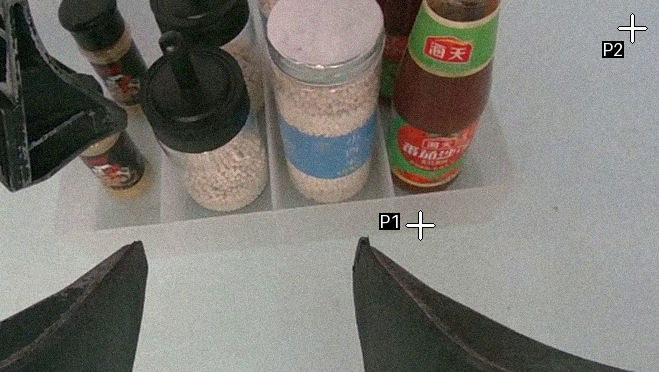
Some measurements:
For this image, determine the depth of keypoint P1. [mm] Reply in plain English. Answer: From the lens, keypoint P1 is about 370 mm away.
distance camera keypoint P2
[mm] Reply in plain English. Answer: In this image, the depth of keypoint P2 is roughly 454 mm.
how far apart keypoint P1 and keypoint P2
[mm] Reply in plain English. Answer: A straight line from keypoint P1 to keypoint P2 would be 242 mm long.
